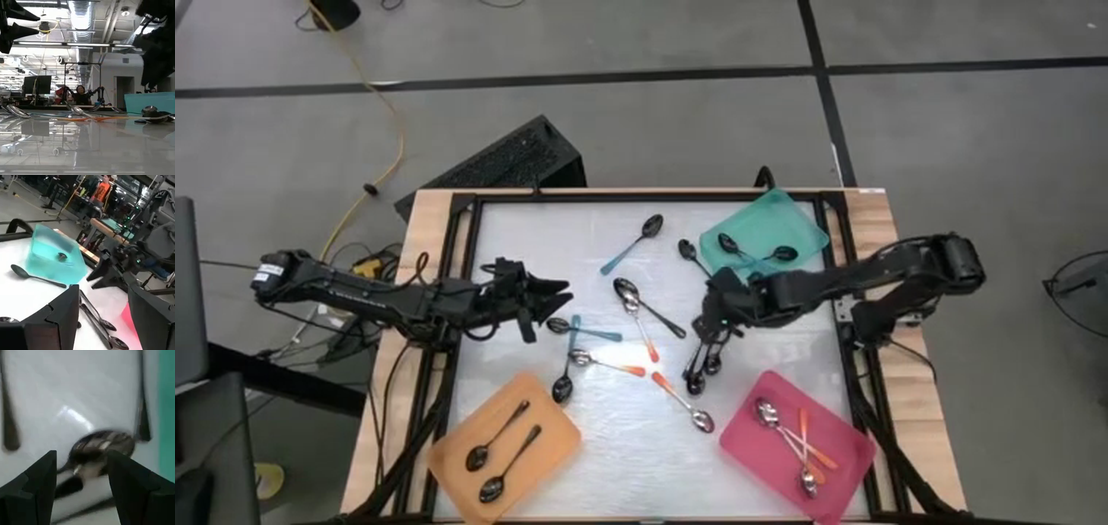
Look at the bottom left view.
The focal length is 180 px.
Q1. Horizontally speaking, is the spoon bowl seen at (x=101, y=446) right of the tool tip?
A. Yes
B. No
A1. A

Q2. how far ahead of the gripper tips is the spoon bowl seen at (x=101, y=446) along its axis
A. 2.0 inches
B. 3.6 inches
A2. A

